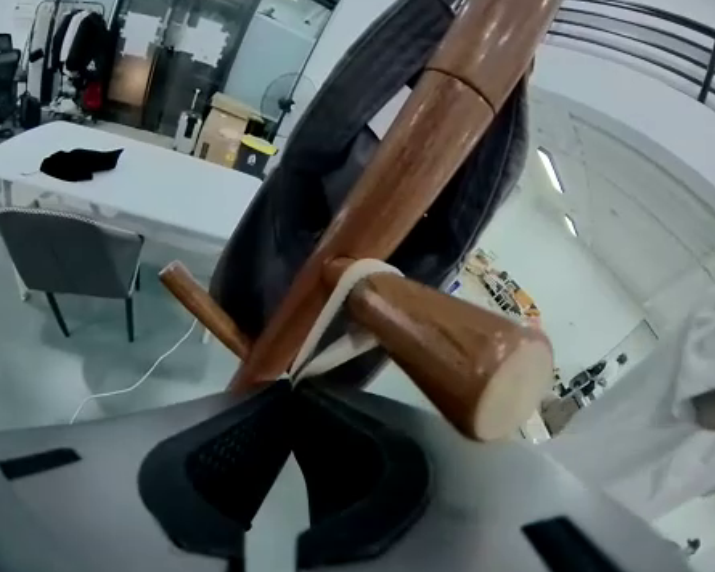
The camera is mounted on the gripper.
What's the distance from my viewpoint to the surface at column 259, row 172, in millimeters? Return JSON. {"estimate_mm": 2551}
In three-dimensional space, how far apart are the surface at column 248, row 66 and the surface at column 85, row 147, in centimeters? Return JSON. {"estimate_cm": 284.4}
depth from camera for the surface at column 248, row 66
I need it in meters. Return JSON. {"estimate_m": 2.201}
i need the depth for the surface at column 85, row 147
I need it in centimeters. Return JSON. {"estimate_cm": 50.7}
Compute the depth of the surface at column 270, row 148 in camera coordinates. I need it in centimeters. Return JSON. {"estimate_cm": 248.0}
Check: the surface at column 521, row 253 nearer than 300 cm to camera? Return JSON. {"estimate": false}
